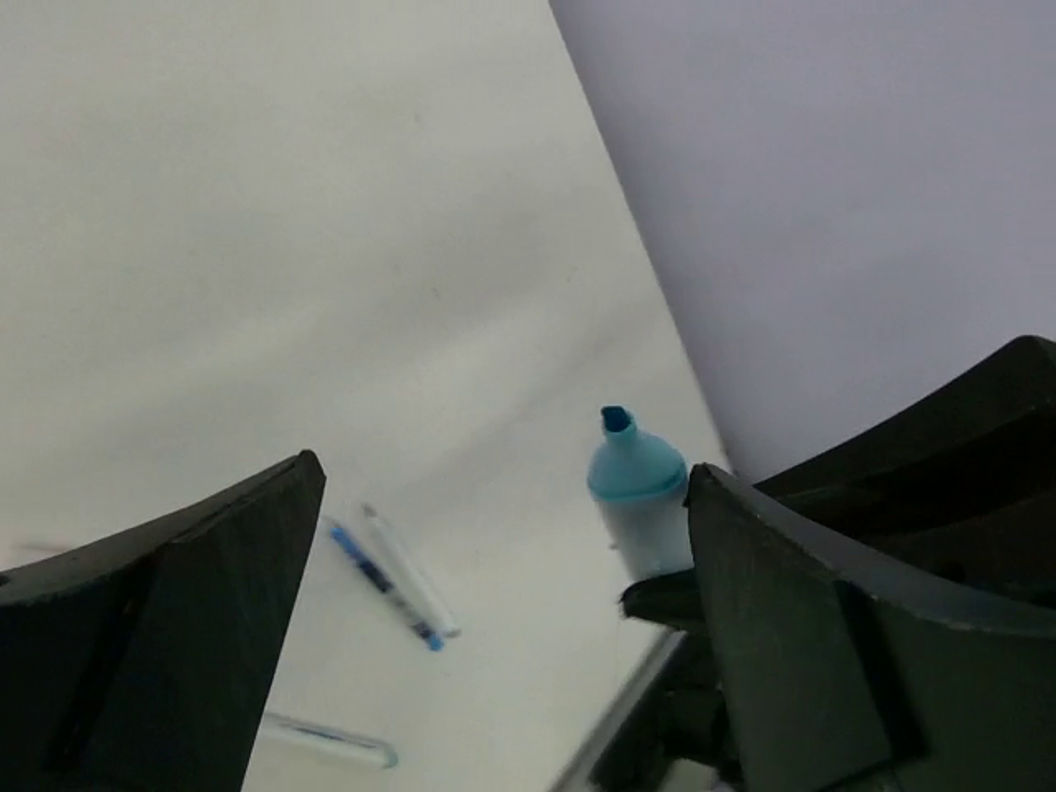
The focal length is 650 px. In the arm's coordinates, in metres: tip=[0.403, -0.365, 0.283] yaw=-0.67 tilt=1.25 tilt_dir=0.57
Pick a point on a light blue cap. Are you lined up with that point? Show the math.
Light blue cap: at (636, 466)
Going straight down, the gripper lands at: (171, 514)
Error right in the picture: about 0.019 m
Error up in the picture: about 0.002 m
Picture right, in the arm's axes = (cos(yaw), sin(yaw)) = (cos(-0.67), sin(-0.67)) = (0.784, -0.621)
Picture up, in the arm's axes = (-sin(yaw), cos(yaw)) = (0.621, 0.784)
Move = error right * picture right + error up * picture up = 0.019 * (0.784, -0.621) + 0.002 * (0.621, 0.784) = (0.016, -0.010) m
New position = tip + move = (0.403, -0.365) + (0.016, -0.010) = (0.419, -0.375) m
Length of the move = sqrt(0.016^2 + (-0.010)^2) = 0.019 m
Lined up (within 0.02 m)? 0.019 < 0.02, so yes
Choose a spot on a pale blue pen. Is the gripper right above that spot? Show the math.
Pale blue pen: at (339, 535)
Going straight down, the gripper lands at: (171, 514)
Error right in the picture: about 0.096 m
Error up in the picture: about -0.008 m
Picture right, in the arm's axes = (cos(yaw), sin(yaw)) = (cos(-0.67), sin(-0.67)) = (0.784, -0.621)
Picture up, in the arm's axes = (-sin(yaw), cos(yaw)) = (0.621, 0.784)
Move = error right * picture right + error up * picture up = 0.096 * (0.784, -0.621) + (-0.008) * (0.621, 0.784) = (0.070, -0.066) m
New position = tip + move = (0.403, -0.365) + (0.070, -0.066) = (0.473, -0.431) m
Length of the move = sqrt(0.070^2 + (-0.066)^2) = 0.096 m
Lined up (within 0.02 m)? 0.096 >= 0.02, so no
